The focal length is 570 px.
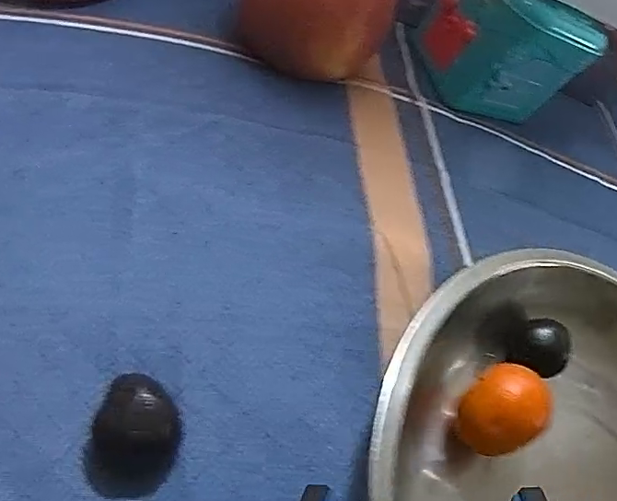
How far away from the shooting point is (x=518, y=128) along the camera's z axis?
34.1 cm

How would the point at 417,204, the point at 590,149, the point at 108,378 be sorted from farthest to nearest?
the point at 590,149 → the point at 417,204 → the point at 108,378

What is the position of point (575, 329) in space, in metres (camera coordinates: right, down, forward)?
(0.126, 0.035, 0.245)

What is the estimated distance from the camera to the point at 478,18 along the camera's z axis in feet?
0.933

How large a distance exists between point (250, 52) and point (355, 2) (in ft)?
0.194

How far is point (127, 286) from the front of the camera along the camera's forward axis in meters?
0.182

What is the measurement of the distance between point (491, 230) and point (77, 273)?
18.6 centimetres

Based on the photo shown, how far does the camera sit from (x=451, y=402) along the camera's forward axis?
0.205 meters

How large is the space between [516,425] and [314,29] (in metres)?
0.189

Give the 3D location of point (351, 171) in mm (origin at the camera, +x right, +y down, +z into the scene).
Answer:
(18, -35, 247)

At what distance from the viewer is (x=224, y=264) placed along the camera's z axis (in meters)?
0.200

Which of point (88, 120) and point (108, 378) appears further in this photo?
point (88, 120)

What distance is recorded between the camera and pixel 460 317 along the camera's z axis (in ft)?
0.659

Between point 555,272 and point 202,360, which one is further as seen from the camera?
point 555,272

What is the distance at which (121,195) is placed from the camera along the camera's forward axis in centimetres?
19.9

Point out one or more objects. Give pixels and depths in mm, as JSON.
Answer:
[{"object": "dark plum", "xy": [134, 425], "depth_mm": 145}, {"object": "teal box", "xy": [506, 50], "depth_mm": 281}]

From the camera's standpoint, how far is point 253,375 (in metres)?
0.182

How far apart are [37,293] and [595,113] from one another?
0.423 m
